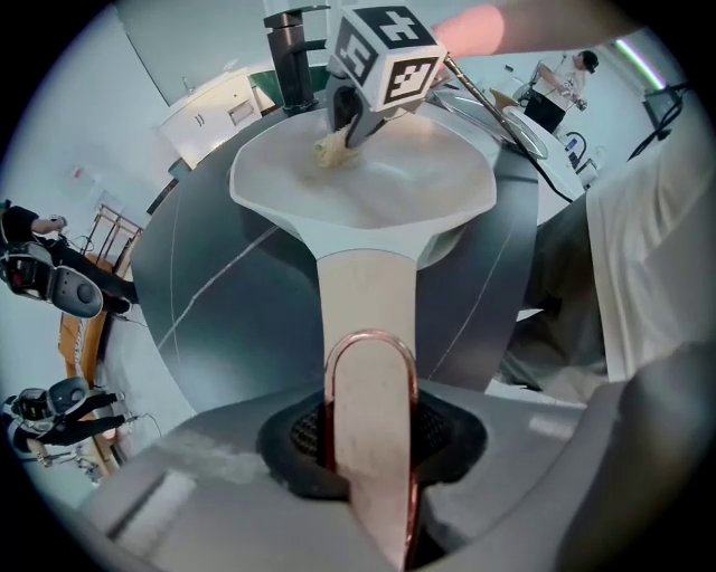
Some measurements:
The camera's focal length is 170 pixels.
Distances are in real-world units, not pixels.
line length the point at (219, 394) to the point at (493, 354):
308 mm.
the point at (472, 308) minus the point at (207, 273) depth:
36 mm.
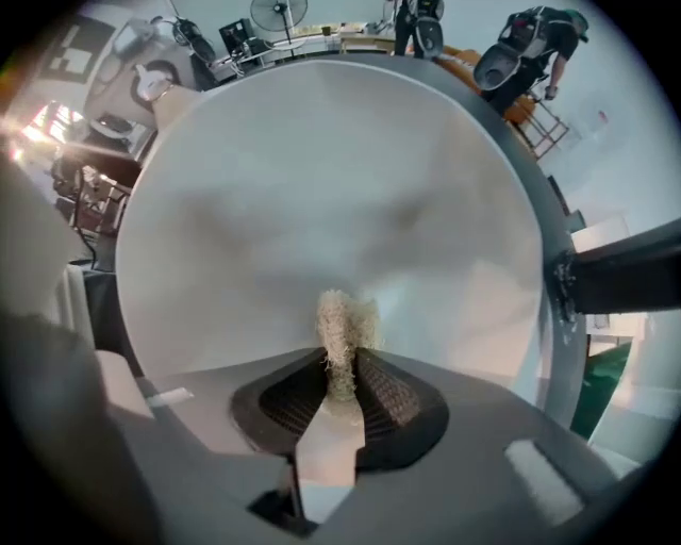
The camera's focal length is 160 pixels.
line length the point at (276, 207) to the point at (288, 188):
19 mm.
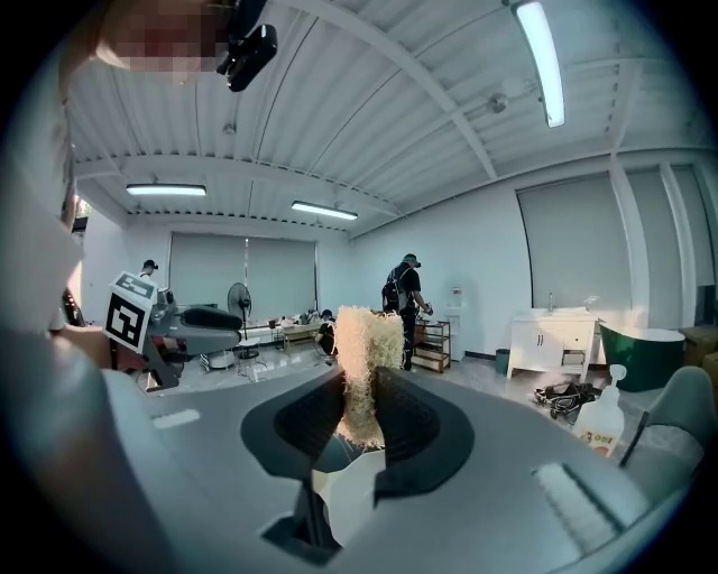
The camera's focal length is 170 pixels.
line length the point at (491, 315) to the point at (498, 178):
1974 mm.
